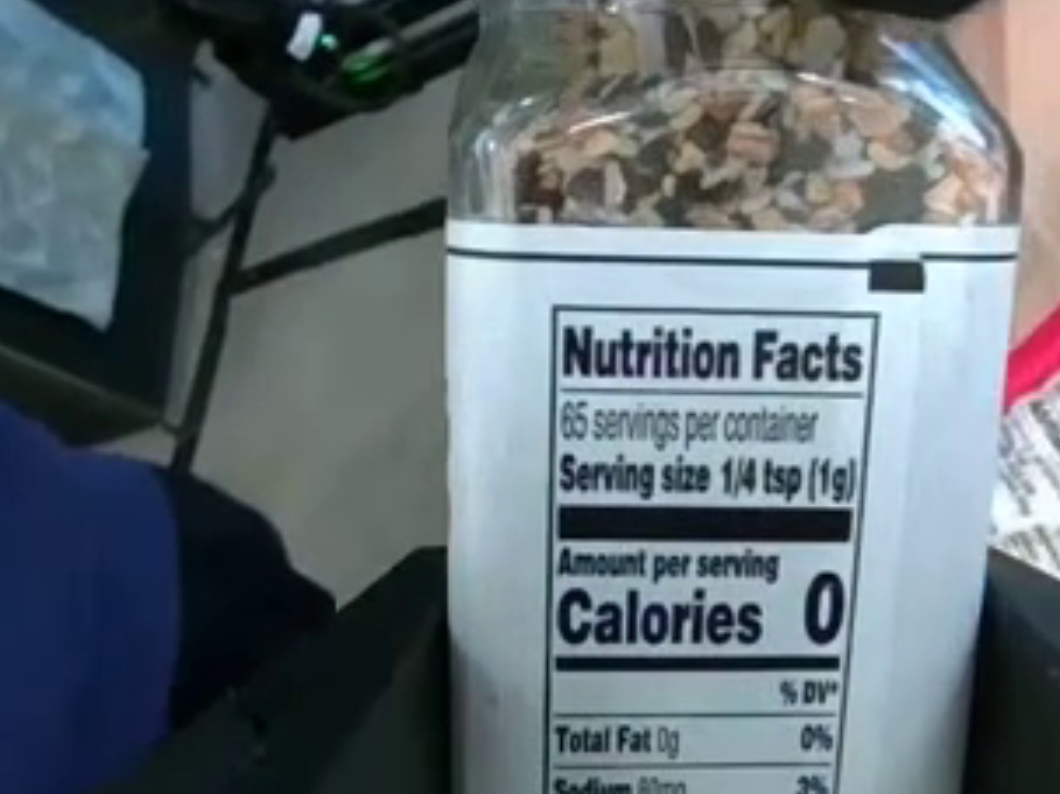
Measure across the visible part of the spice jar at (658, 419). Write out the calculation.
Physical size ≈ 4.0 cm
Endpoints: (449, 419), (995, 419)
Apparent size = 995 - 449 = 546 px
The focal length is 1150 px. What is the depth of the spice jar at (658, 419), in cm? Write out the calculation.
Distance from the camera = focal length · physical size / apparent size = 1150 · 4.0 / 546 = 8.4 cm
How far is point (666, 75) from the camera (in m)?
0.077
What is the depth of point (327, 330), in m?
2.138
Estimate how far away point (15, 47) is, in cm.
235.6
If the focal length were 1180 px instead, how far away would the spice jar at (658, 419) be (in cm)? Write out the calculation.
Distance from the camera = focal length · physical size / apparent size = 1180 · 4.0 / 546 = 8.6 cm
